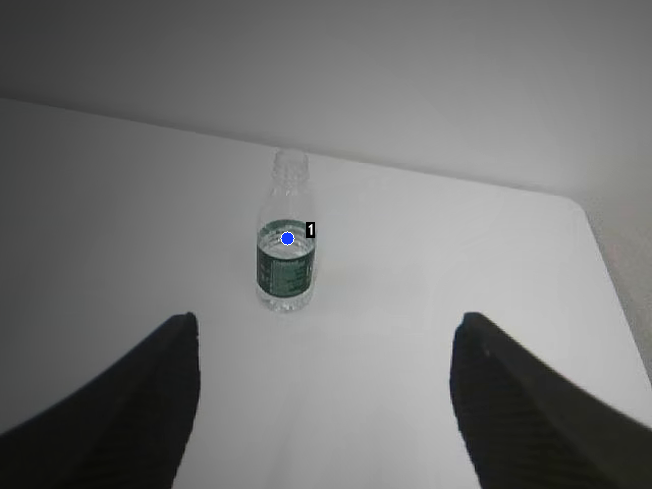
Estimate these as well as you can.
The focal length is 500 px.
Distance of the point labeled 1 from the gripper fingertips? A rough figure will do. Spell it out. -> thirty-four centimetres
